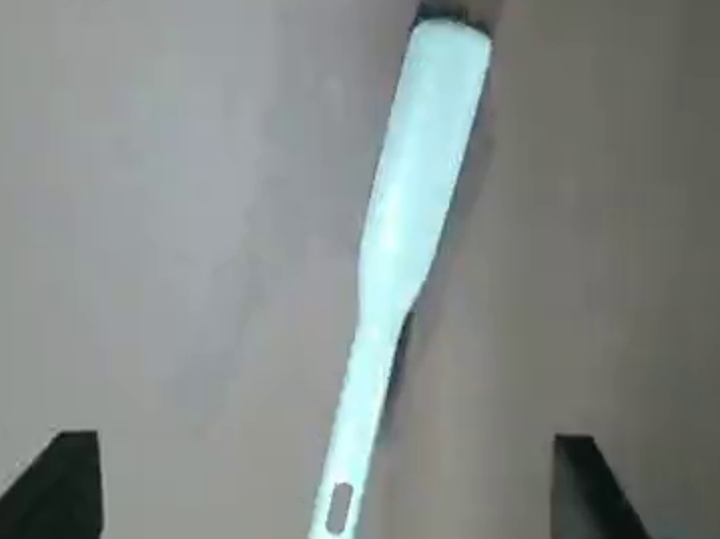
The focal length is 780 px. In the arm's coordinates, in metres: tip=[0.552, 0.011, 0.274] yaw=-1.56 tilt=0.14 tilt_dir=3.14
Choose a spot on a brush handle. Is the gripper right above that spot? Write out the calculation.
Brush handle: at (446, 59)
Spot straight below the gripper: (366, 157)
Gap right in the picture ≈ 0.039 m
Gap up in the picture ≈ 0.056 m
Picture right, in the arm's axes = (cos(yaw), sin(yaw)) = (cos(-1.56), sin(-1.56)) = (0.011, -1.000)
Picture up, in the arm's axes = (-sin(yaw), cos(yaw)) = (1.000, 0.011)
Move = gap right × picture right + gap up × picture up = 0.039 × (0.011, -1.000) + 0.056 × (1.000, 0.011) = (0.056, -0.038) m
Goal = tip + move = (0.552, 0.011) + (0.056, -0.038) = (0.608, -0.027) m
Distance to move = √(0.056² + (-0.038)²) = 0.068 m
Lined up (within 0.02 m)? 0.068 ≥ 0.02, so no
